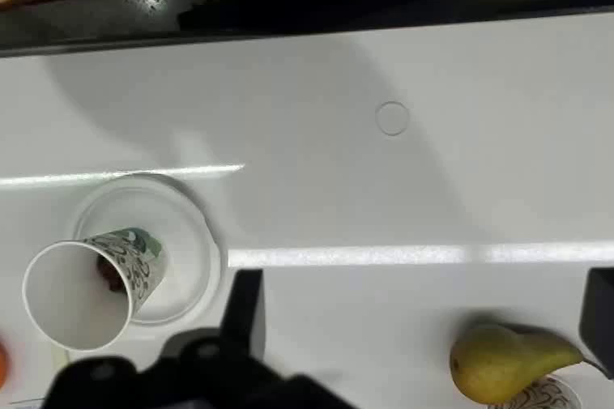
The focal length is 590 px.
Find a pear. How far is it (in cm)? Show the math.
Location: (502, 357)
Endpoints: (454, 383), (550, 332)
Size in the image = √((550 - 454)² + (383 - 332)²) = 109 px
Actual size ≈ 9.3 cm
Distance = focal length × actual size / size in the image = 590 × 9.3 / 109 = 50.3 cm
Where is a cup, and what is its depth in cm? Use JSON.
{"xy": [92, 278], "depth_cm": 53.4}
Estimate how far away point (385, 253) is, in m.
0.532
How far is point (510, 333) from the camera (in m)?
0.494
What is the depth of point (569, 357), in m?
0.505
